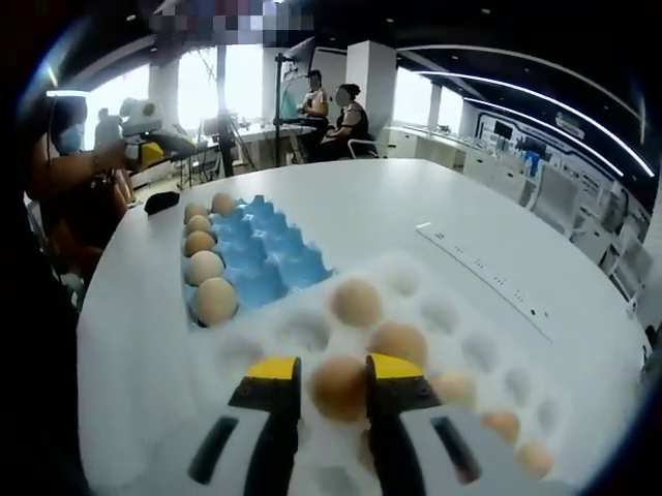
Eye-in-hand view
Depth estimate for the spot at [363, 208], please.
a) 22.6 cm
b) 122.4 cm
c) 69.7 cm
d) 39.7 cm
d)

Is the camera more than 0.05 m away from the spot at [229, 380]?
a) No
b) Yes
b)

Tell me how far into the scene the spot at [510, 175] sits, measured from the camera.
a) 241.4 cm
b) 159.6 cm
b)

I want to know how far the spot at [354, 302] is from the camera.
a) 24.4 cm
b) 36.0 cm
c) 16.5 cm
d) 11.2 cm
c)

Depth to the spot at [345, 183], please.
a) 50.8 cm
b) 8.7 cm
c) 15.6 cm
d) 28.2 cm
a)

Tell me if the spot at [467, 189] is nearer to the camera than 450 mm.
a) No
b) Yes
a)

